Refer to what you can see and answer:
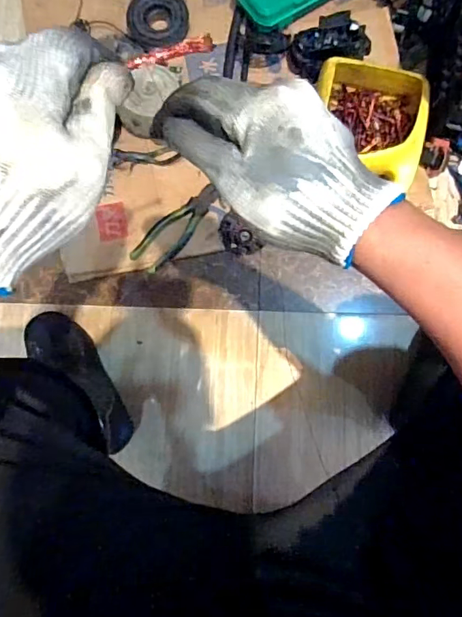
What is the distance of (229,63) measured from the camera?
83.6 centimetres

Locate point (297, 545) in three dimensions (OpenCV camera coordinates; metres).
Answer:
(0.060, 0.208, 0.429)

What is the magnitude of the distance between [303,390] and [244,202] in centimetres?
57.6

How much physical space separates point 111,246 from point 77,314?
126 mm

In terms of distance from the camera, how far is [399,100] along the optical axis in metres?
0.778

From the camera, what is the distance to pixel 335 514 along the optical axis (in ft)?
1.436

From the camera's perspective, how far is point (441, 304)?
248 millimetres

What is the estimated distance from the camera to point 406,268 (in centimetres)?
24.9

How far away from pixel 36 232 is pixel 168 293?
1.921 ft

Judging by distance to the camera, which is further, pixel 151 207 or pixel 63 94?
pixel 151 207

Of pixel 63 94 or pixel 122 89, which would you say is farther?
pixel 122 89

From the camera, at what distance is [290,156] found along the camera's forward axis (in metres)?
0.237

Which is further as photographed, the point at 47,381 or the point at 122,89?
the point at 47,381

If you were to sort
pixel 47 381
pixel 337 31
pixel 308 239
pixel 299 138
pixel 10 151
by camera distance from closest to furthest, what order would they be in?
pixel 10 151, pixel 299 138, pixel 308 239, pixel 47 381, pixel 337 31

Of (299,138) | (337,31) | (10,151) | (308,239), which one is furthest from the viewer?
(337,31)

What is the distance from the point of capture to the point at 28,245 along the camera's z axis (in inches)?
9.19

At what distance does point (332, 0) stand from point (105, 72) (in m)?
0.780

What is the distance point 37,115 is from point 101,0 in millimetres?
816

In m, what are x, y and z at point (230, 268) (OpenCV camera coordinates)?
(0.002, -0.068, 0.807)

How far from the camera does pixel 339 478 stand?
0.450m

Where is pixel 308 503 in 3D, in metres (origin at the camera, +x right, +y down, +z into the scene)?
(0.073, 0.178, 0.444)

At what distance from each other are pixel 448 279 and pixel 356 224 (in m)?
0.055

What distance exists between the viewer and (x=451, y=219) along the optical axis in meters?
0.797
